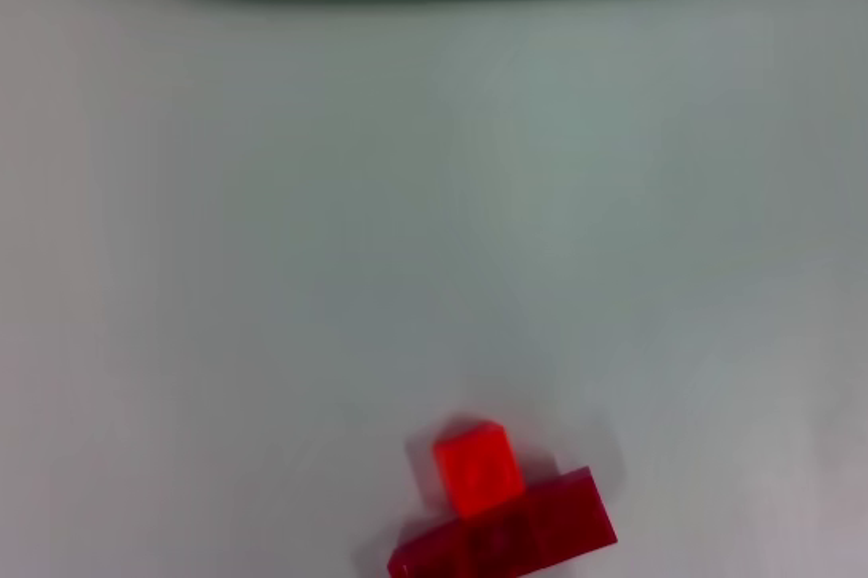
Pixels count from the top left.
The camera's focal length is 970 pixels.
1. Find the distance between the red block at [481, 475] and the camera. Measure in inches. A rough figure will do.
8
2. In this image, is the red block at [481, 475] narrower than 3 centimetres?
Yes.
